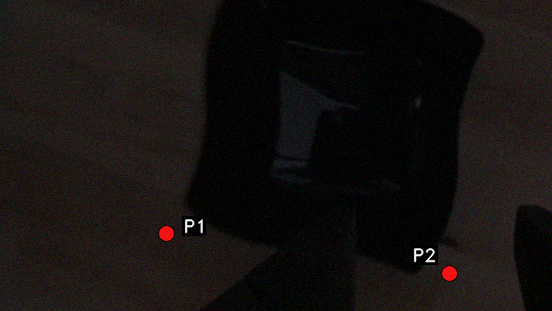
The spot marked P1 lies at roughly 243 millimeters from the camera.
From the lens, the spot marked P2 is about 214 millimeters away.
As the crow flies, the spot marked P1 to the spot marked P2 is 115 millimeters.
